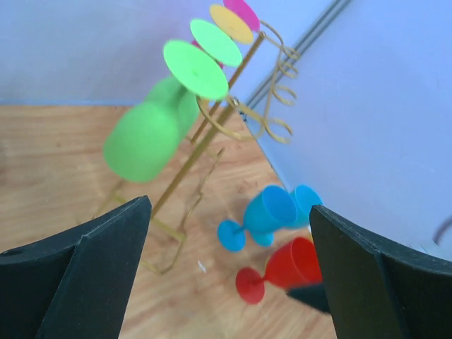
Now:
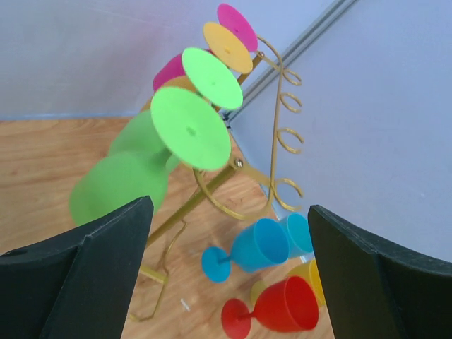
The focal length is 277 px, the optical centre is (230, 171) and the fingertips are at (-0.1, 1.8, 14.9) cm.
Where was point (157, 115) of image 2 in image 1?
[169, 58]
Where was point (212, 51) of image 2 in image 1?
[217, 25]
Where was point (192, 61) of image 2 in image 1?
[198, 28]
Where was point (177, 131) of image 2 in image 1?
[184, 70]
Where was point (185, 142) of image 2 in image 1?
[190, 78]
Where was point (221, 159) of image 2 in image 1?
[218, 95]
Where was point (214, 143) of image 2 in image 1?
[214, 83]
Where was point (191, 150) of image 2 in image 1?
[195, 83]
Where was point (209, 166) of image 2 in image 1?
[207, 94]
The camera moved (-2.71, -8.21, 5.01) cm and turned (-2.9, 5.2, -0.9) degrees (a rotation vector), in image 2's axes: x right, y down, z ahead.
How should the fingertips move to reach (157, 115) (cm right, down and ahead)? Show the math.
Match in image 1: (169, 58)
Lens distortion: small
Without the rotation = (169, 58) rotated by (2.9, -5.2, 0.9) degrees = (142, 37)
Shift in y = 37 - 115 = -78 px
Pixels from centre = 37 - 171 = -134 px
Depth = (focal length * move down - pixels from centre * move ahead) / shift = (277 * (-8.21) - (-134) * 5.01) / (-78) = (-2274.17 - (-671.34)) / (-78) = -1602.83 / (-78) = 20.5 cm
Right of the camera = (x - centre x) * depth / focal length = (157 - 230) * 20.5 / 277 = -5.4 cm
Down from the camera = (y - centre y) * depth / focal length = (115 - 171) * 20.5 / 277 = -4.1 cm
Offset = (right, down, depth) - fingertips = (-5.4, -4.1, 20.5) - (-0.1, 1.8, 14.9) = (-5.3, -5.9, 5.6) cm
Is that point where the fingertips would close? no
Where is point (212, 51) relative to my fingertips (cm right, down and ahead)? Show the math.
Match in image 1: (217, 25)
Lens distortion: small
Without the rotation = (217, 25) rotated by (2.9, -5.2, 0.9) degrees = (193, 5)
Shift in y = 5 - 51 = -46 px
Pixels from centre = 5 - 171 = -166 px
Depth = (focal length * move down - pixels from centre * move ahead) / shift = (277 * (-8.21) - (-166) * 5.01) / (-46) = (-2274.17 - (-831.66)) / (-46) = -1442.51 / (-46) = 31.4 cm
Right of the camera ≈ -2.1 cm
Down from the camera ≈ -13.8 cm
Offset = (right, down, depth) - fingertips = (-2.1, -13.8, 31.4) - (-0.1, 1.8, 14.9) = (-2.0, -15.6, 16.5) cm
Is that point where the fingertips would close? no
